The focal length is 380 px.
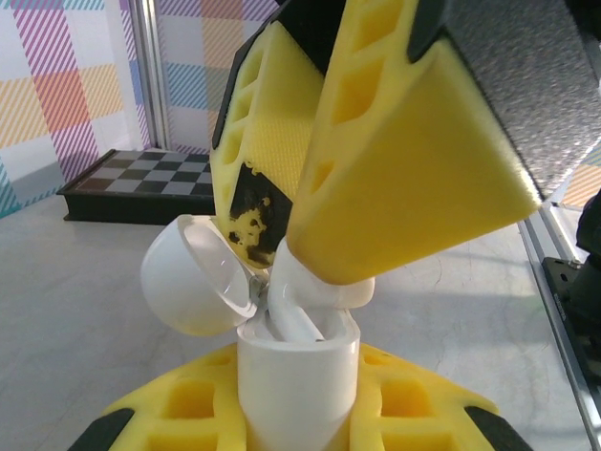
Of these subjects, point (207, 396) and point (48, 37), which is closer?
point (207, 396)

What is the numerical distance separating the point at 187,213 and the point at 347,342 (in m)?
0.493

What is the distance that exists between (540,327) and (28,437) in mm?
470

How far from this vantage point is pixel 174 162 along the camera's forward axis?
2.022 ft

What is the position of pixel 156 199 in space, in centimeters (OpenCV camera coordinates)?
(-19.8, -3.6, 51.0)

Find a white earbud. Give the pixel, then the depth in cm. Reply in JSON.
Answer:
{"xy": [305, 300], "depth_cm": 6.6}

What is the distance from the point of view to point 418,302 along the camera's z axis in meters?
0.418

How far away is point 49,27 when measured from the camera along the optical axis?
0.571 meters

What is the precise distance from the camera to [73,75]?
0.625m

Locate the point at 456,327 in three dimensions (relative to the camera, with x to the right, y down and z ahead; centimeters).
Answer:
(16.1, 10.5, 38.7)

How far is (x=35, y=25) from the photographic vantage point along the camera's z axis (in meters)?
0.551

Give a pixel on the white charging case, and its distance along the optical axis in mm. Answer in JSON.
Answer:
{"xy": [295, 374], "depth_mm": 54}

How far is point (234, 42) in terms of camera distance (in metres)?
0.716

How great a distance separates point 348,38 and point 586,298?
45.2 cm

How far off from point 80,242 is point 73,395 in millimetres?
241

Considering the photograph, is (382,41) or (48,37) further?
(48,37)

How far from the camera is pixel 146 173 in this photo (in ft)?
1.887

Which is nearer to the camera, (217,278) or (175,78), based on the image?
(217,278)

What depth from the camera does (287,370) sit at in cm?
5.4
